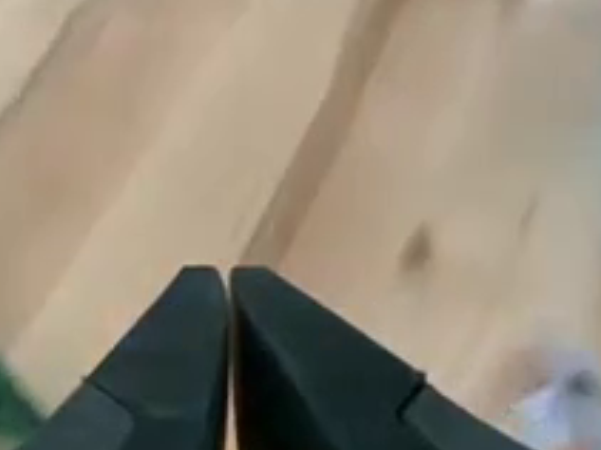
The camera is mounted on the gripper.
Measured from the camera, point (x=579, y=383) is 27.2cm away.
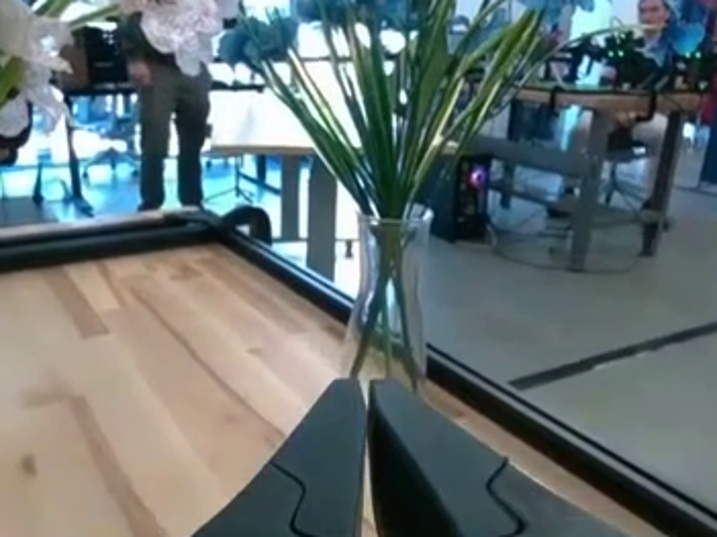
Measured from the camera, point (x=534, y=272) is 333.1cm away.
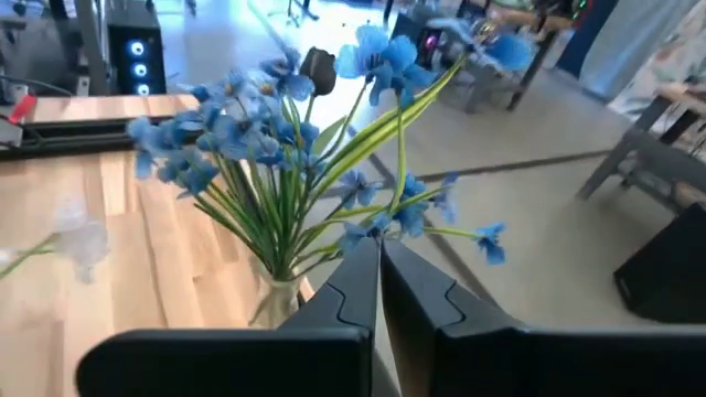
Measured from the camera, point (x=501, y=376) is 4.2cm away.
